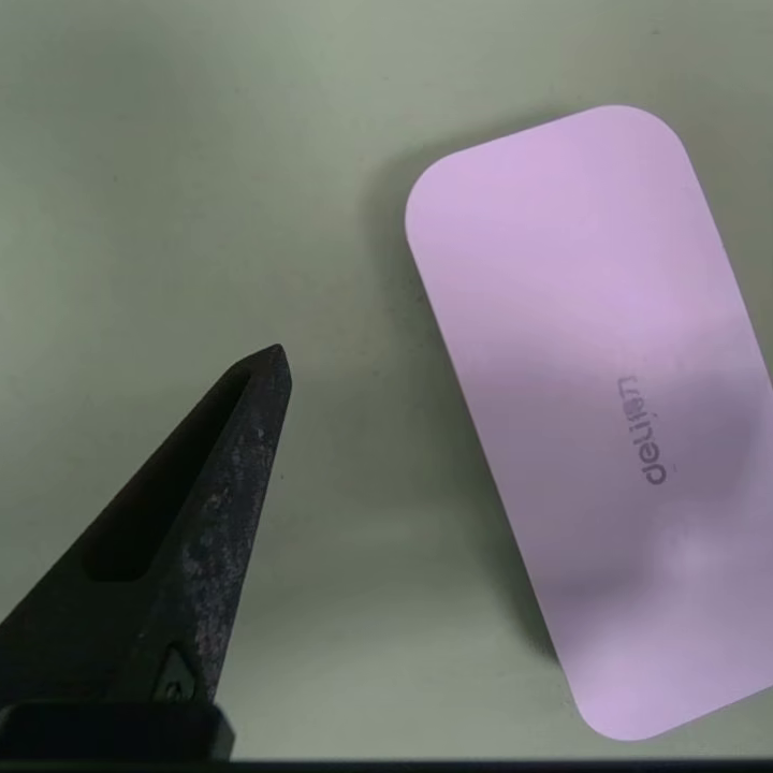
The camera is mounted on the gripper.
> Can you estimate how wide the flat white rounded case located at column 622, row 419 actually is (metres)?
Approximately 0.060 m.
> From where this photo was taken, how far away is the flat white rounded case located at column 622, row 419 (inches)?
Approximately 5.4 in.
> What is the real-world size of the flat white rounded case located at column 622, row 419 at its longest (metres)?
Approximately 0.130 m.
